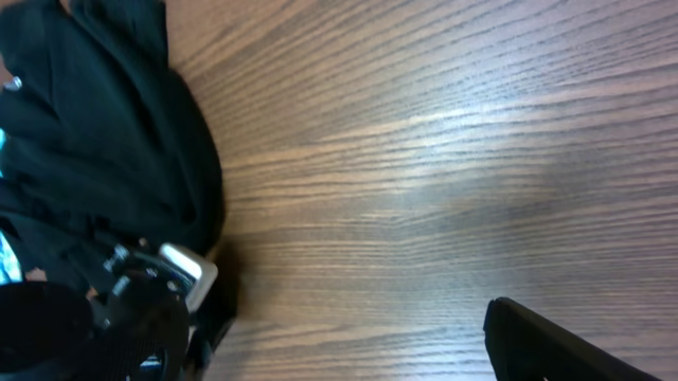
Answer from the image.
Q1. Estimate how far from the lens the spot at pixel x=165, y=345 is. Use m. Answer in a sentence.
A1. The camera's distance to the spot at pixel x=165, y=345 comes out to 0.083 m.

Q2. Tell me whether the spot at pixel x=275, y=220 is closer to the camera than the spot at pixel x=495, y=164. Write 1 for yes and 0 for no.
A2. 0

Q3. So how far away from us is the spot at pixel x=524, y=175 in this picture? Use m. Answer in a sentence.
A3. The camera depth at the spot at pixel x=524, y=175 is 0.230 m.

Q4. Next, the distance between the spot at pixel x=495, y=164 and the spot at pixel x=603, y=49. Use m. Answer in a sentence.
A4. Measured point to point, the spot at pixel x=495, y=164 and the spot at pixel x=603, y=49 are 0.090 m apart.

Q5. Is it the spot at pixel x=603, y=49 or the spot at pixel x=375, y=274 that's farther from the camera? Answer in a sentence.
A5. Seen from the camera, of the spot at pixel x=603, y=49 and the spot at pixel x=375, y=274 the further one is the spot at pixel x=375, y=274.

